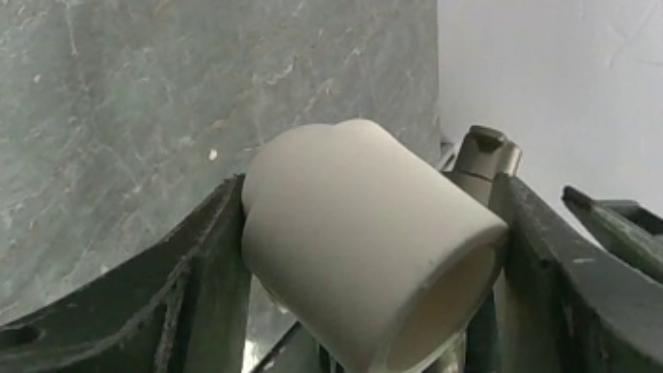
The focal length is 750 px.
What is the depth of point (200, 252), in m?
0.102
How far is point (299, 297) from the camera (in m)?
0.119
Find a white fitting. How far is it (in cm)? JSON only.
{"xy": [377, 252], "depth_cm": 11.1}
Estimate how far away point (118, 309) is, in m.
0.082
